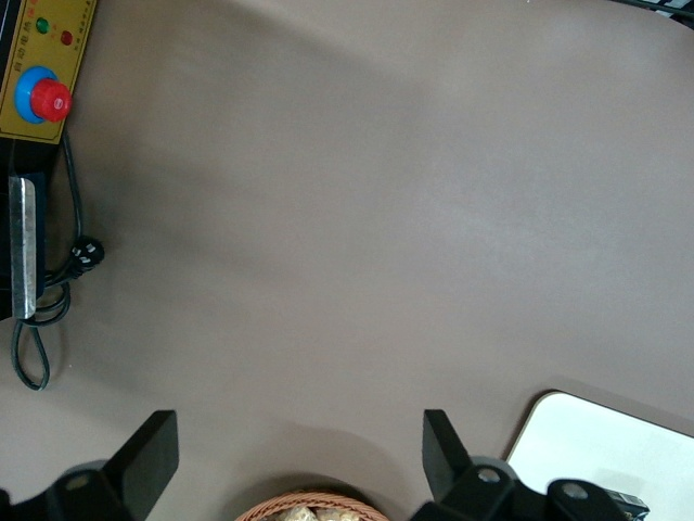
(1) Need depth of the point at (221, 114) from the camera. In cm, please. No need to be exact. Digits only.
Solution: 49
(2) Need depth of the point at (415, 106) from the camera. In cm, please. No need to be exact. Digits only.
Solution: 49
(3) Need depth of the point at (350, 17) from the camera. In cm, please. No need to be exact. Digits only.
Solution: 47
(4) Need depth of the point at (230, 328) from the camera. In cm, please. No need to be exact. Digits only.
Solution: 54
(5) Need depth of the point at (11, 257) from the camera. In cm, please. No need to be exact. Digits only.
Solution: 45
